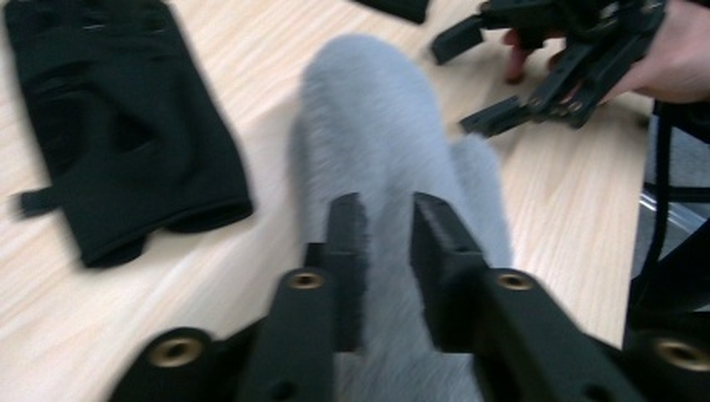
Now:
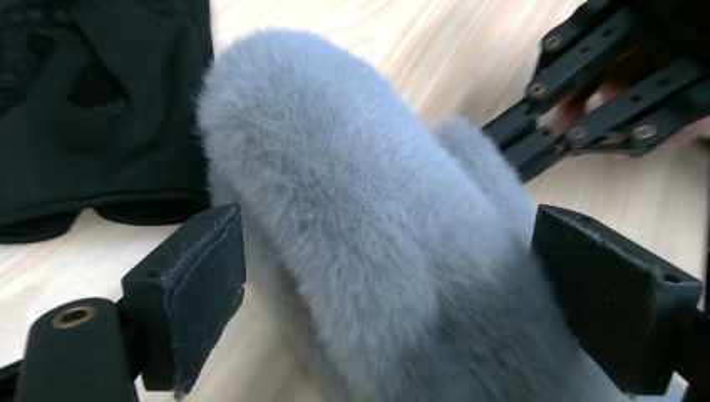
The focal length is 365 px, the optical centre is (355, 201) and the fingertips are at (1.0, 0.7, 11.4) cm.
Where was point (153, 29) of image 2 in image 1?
[155, 75]
